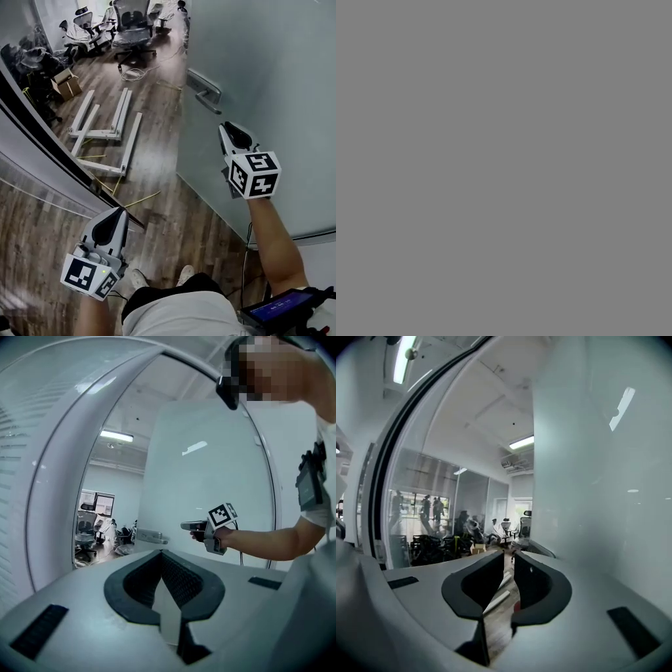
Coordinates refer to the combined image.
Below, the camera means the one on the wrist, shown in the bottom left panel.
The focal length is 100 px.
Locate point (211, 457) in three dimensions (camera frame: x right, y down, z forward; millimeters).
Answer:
(290, -306, 597)

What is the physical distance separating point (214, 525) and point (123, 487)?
3.822 m

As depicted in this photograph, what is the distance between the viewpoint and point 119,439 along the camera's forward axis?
78.37 inches

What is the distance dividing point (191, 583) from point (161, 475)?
26.53 inches

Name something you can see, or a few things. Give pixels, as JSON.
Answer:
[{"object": "handle", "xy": [150, 534]}]

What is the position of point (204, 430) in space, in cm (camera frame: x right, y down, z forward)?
(28.8, -55.3, 64.0)

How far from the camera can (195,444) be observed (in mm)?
648

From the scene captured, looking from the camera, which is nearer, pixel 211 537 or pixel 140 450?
pixel 211 537

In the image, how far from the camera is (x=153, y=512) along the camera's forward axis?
0.659 metres

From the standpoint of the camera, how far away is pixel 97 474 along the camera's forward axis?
3211mm

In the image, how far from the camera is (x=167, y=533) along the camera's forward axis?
620 mm

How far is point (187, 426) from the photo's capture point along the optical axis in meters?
0.689

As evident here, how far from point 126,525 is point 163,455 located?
3278 mm

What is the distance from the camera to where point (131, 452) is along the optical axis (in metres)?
3.182

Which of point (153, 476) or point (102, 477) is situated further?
point (102, 477)

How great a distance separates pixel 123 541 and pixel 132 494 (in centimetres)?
185.3

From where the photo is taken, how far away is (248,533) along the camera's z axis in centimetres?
26.9

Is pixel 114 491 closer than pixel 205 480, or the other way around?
pixel 205 480
